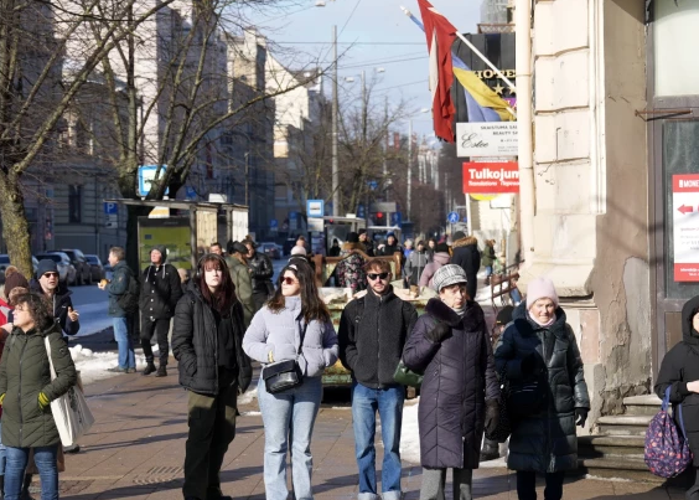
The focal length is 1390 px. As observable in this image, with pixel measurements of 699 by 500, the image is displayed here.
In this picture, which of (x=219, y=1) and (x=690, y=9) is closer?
(x=690, y=9)

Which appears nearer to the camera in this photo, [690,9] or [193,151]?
[690,9]

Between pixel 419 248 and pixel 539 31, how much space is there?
24.8 meters

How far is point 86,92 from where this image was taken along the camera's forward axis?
24.5m

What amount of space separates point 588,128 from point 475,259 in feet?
41.1

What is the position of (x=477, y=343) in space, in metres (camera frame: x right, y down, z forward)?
(0.72, 0.52, 7.79)

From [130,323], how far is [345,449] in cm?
778

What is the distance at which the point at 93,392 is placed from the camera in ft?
54.8

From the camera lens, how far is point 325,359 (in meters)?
8.77

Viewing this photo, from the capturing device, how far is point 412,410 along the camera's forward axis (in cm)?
1346

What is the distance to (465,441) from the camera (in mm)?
7724

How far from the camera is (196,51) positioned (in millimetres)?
33266

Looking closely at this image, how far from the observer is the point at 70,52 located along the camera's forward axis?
2441cm

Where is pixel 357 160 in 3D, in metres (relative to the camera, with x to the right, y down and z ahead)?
(0.38, -4.18, 65.25)

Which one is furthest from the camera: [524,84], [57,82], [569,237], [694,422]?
[57,82]

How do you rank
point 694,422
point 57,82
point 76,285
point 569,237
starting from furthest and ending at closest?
point 76,285
point 57,82
point 569,237
point 694,422

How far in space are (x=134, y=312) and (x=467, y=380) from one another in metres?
11.5

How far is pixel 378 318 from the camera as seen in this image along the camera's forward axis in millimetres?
8828

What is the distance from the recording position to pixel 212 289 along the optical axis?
29.8ft

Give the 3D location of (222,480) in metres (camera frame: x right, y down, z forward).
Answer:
(-0.94, 1.70, 10.26)

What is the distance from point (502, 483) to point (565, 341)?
2.16m

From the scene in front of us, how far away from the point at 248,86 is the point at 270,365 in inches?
733

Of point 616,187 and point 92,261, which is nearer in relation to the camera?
point 616,187
